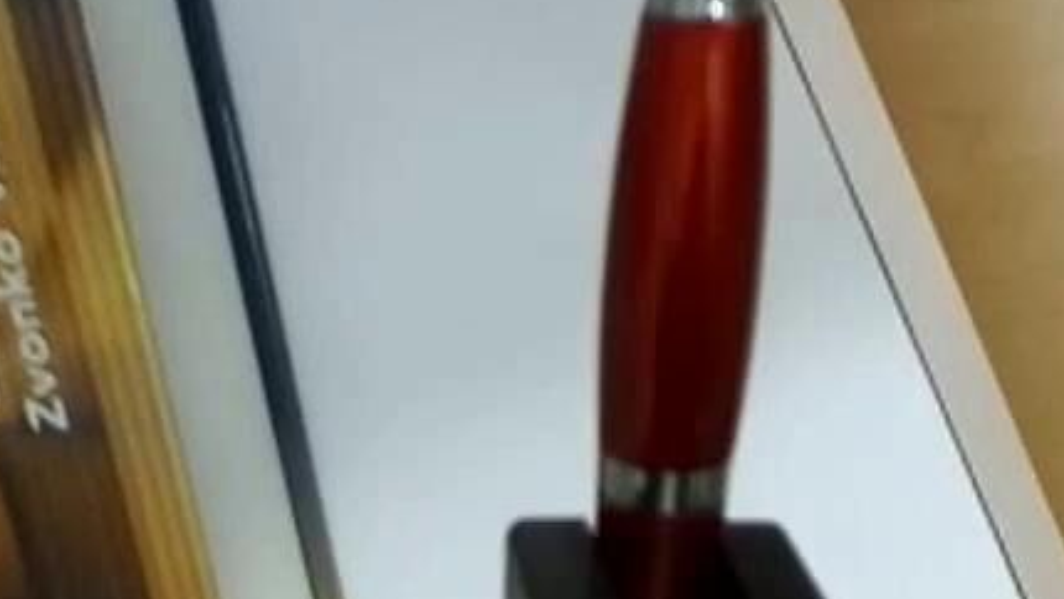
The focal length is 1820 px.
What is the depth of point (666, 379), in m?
0.151
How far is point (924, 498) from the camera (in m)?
0.252
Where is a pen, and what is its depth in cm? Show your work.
Position in the image: (701, 95)
Edge pixels: (606, 247), (759, 259)
Span in the image = sqrt((759 - 606)^2 + (259 - 247)^2) = 153 px
True span: about 1.2 cm
Depth = focal length * true span / span in the image = 1820 * 1.2 / 153 = 14.3 cm
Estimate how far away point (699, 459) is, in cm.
15.4
